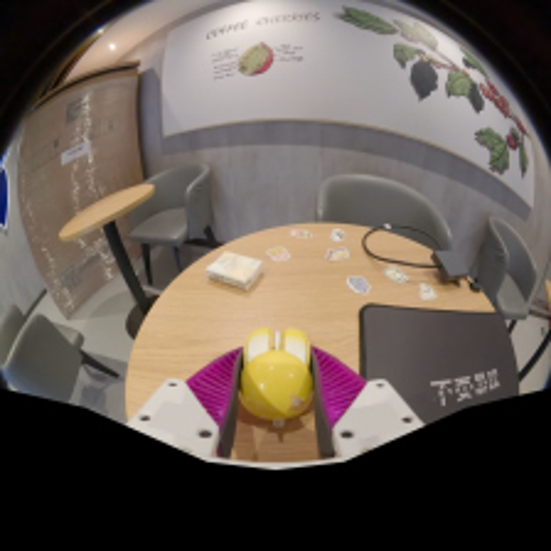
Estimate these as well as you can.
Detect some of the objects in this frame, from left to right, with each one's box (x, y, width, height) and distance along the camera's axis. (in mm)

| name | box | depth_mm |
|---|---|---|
| small round wooden table | [59, 182, 96, 155] | 595 |
| small round wooden table | [125, 224, 369, 238] | 295 |
| gray chair | [128, 162, 91, 123] | 1466 |
| small paper sticker | [266, 246, 24, 15] | 349 |
| gray chair | [317, 175, 136, 76] | 927 |
| small paper sticker | [325, 248, 24, 13] | 342 |
| small paper sticker | [330, 229, 14, 12] | 396 |
| small paper sticker | [347, 276, 24, 17] | 284 |
| small paper sticker | [384, 266, 24, 17] | 304 |
| small paper sticker | [421, 283, 17, 17] | 261 |
| black power adapter | [430, 251, 37, 32] | 261 |

